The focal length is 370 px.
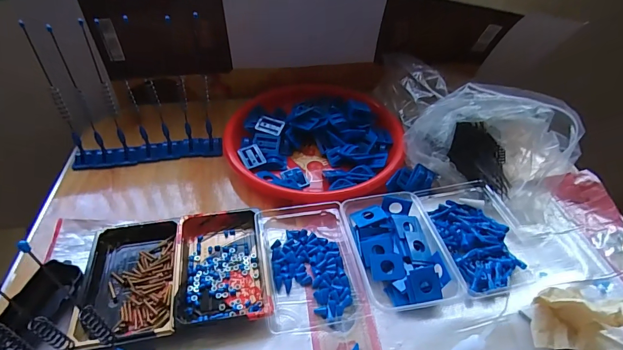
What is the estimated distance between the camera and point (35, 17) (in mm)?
624

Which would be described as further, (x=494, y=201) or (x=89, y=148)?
(x=89, y=148)

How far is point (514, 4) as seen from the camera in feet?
2.455

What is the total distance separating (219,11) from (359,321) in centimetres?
56.2

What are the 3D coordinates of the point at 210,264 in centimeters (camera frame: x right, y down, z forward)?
(-13.0, 11.6, 48.0)

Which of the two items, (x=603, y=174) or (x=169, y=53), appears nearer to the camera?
(x=169, y=53)

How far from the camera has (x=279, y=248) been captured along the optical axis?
19.57 inches

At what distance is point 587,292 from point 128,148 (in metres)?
0.700

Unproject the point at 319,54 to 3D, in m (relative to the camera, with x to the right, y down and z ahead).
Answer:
(0.016, -0.249, 0.770)

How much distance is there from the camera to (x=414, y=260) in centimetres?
46.9

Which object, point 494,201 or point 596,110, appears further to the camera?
point 596,110

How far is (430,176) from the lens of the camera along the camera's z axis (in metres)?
0.574

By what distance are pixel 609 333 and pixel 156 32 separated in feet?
2.613

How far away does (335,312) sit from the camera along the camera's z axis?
43.3 cm

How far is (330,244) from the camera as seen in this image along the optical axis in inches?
19.84

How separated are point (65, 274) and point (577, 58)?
1545 millimetres

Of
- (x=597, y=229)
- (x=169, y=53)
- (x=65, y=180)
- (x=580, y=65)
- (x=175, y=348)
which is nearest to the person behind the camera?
(x=175, y=348)

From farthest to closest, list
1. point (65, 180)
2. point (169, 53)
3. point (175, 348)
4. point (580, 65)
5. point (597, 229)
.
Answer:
point (580, 65) → point (169, 53) → point (65, 180) → point (597, 229) → point (175, 348)

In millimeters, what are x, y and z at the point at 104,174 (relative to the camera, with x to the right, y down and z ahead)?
(-339, -1, 610)

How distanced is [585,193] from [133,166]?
73.0cm

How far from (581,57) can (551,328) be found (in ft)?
3.975

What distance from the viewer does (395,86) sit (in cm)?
69.4

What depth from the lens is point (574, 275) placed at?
47.9cm
